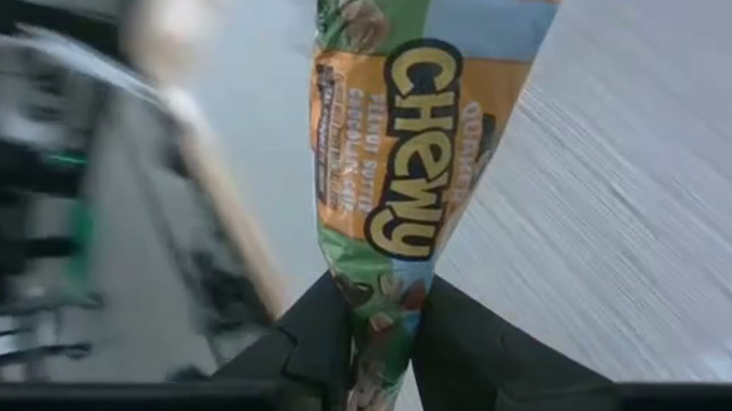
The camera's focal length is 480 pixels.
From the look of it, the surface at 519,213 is 24.5 centimeters from the camera.
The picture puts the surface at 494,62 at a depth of 6.7 centimeters.
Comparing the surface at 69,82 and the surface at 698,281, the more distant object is the surface at 69,82.
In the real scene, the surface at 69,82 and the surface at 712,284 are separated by 81.9 centimeters, point to point.
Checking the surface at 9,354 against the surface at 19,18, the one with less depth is the surface at 19,18.
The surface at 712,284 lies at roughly 19.3 centimeters from the camera.
